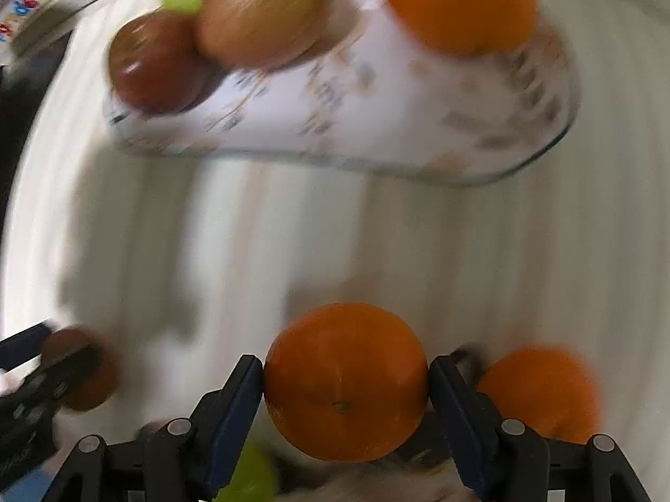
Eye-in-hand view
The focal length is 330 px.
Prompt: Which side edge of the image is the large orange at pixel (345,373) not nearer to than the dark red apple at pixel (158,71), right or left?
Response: Left.

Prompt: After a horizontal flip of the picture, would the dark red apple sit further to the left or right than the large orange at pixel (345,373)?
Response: Right.

